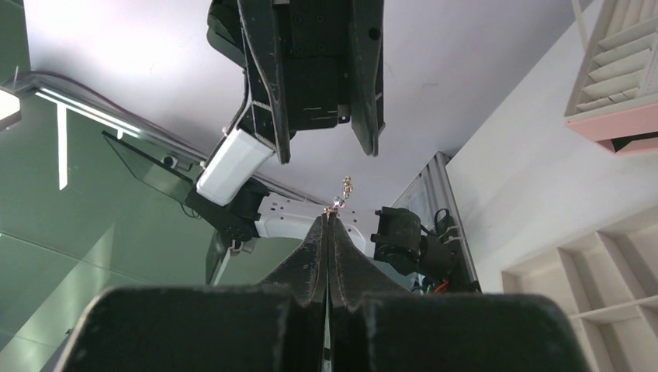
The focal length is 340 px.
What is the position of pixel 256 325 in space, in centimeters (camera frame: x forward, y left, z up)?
(3.1, 0.7, -1.3)

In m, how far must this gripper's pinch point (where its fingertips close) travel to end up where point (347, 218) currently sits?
0.369

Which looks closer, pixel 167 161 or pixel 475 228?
pixel 475 228

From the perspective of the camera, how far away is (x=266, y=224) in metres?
0.513

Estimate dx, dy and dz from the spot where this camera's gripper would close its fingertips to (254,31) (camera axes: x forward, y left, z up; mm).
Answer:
(43, 43, 106)

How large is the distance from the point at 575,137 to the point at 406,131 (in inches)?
14.43

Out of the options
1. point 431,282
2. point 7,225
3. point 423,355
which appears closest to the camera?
point 423,355

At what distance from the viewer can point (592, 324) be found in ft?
1.012

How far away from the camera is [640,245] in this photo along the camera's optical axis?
31.1cm

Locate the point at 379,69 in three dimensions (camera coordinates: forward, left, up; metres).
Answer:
(0.202, -0.029, 0.071)

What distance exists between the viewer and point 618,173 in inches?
14.32

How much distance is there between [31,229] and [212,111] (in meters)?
1.208

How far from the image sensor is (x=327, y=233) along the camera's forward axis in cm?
12.0

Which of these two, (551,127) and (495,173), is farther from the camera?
(495,173)

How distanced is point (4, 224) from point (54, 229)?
21.3cm

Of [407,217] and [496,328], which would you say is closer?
[496,328]

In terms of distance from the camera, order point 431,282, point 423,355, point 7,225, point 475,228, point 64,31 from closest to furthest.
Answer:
point 423,355
point 475,228
point 431,282
point 64,31
point 7,225

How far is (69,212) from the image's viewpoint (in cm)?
130.4

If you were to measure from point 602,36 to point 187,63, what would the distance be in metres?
0.701

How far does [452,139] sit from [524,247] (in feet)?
1.240

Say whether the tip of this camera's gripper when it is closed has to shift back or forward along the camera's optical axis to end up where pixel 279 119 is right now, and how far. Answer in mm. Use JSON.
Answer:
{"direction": "forward", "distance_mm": 29}

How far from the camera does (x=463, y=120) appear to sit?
2.402 feet

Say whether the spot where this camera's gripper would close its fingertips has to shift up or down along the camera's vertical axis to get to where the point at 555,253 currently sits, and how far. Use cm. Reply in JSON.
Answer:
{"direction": "down", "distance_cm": 5.6}

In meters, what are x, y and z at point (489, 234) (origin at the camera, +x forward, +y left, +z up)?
(0.512, -0.242, -0.074)

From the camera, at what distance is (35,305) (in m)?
1.802

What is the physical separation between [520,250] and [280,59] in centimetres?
41.1

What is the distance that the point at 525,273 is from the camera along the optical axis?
1.349 feet
